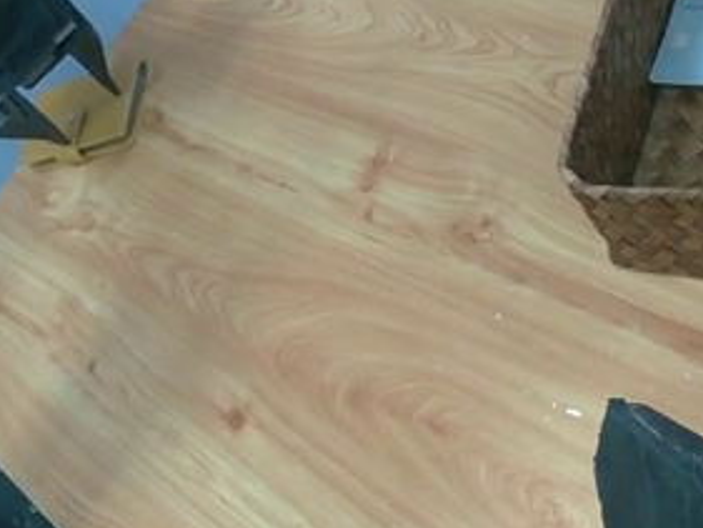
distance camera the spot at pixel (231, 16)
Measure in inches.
~31.3 inches
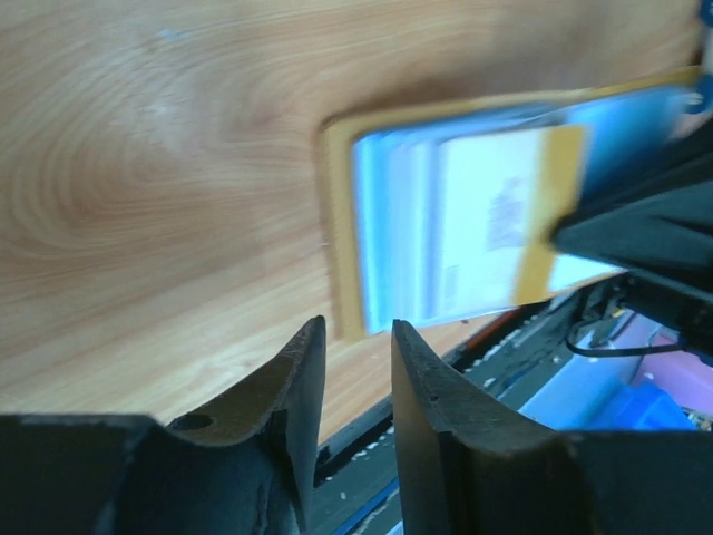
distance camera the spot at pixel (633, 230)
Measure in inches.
~7.4 inches
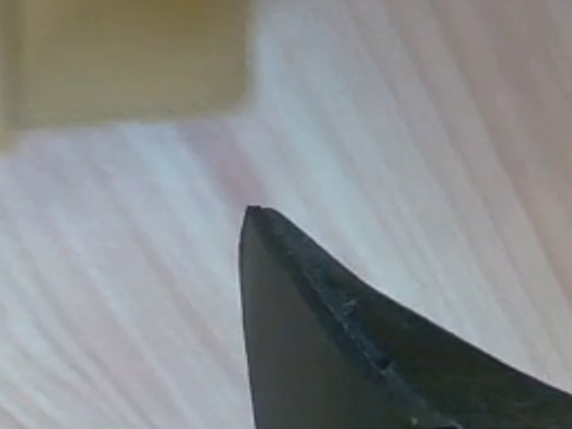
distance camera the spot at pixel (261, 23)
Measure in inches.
~7.2 inches
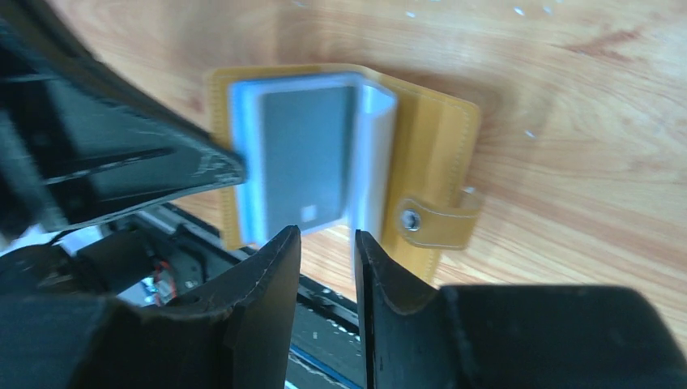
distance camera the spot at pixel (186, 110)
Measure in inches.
~11.2 inches
